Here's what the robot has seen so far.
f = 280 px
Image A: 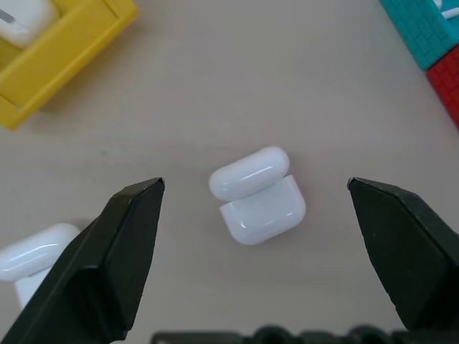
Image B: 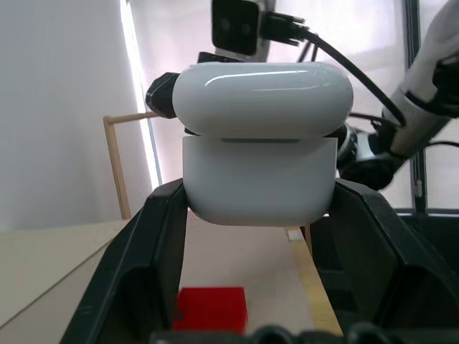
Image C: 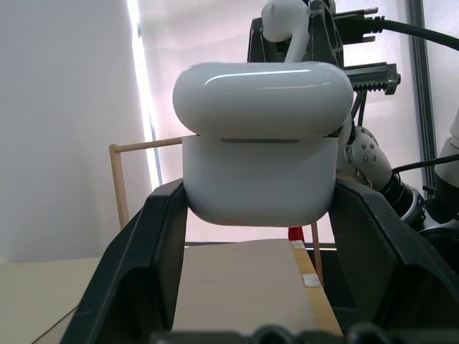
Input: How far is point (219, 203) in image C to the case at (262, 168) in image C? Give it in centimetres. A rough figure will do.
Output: 2 cm
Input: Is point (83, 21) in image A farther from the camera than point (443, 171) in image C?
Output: No
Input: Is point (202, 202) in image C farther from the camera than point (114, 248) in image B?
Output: Yes
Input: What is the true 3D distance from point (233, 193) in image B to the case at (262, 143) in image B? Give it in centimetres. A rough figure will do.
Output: 2 cm
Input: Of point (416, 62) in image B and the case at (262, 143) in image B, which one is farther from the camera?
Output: Point (416, 62) in image B
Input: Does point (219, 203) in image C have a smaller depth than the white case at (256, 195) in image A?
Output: Yes
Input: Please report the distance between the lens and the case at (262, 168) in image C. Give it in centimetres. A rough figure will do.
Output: 9 cm
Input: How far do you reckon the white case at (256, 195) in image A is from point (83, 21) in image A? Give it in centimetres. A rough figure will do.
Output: 15 cm
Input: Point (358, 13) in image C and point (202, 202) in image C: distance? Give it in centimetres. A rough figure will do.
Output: 15 cm
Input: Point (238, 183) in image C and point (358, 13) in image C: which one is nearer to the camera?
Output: Point (238, 183) in image C
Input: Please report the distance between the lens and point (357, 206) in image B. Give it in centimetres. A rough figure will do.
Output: 8 cm
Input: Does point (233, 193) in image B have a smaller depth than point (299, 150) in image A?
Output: Yes
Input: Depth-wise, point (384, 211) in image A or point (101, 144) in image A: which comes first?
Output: Point (384, 211) in image A
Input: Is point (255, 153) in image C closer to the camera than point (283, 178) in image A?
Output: Yes
